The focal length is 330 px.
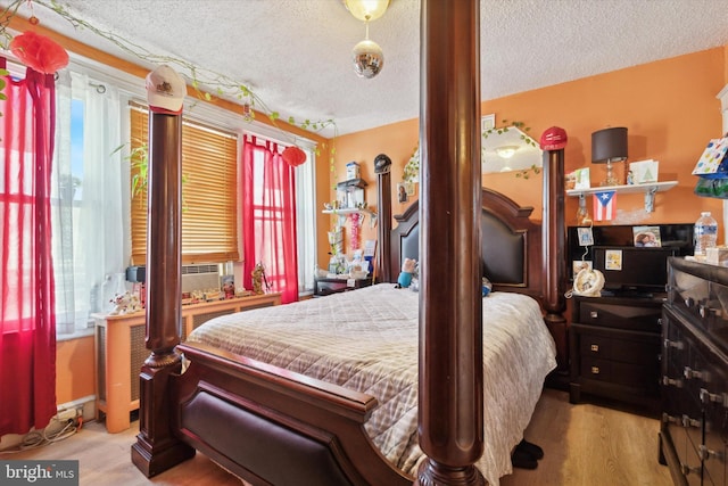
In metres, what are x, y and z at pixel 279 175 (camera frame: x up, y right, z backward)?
(0.76, -0.96, -3.76)

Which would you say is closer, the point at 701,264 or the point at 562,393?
the point at 701,264

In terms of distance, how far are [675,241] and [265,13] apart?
3263mm

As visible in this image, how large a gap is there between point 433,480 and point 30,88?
3.00 meters

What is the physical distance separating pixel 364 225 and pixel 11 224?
3.06 metres

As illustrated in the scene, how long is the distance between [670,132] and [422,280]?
298cm

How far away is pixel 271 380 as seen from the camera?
49.2 inches

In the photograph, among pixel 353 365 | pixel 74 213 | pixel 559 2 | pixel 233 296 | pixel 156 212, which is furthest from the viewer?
pixel 233 296

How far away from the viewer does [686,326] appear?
1.38 meters

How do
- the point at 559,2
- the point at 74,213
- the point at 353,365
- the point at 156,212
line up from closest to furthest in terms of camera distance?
the point at 353,365 < the point at 156,212 < the point at 559,2 < the point at 74,213

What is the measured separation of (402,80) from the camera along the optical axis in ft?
9.46

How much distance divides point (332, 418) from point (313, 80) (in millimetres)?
2703

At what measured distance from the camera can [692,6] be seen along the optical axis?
1981 mm

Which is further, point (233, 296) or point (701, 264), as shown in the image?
point (233, 296)

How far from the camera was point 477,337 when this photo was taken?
771 millimetres

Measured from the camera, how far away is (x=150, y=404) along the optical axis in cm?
166

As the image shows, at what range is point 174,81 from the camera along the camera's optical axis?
161cm

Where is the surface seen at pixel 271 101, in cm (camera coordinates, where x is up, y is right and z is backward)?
(142, -93, -335)

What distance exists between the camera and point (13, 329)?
78.9 inches

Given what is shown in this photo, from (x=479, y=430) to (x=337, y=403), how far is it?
457mm

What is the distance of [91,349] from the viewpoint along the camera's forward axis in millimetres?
2369

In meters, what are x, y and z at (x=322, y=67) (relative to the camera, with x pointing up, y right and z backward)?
(1.42, -0.34, -2.70)

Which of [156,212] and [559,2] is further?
[559,2]
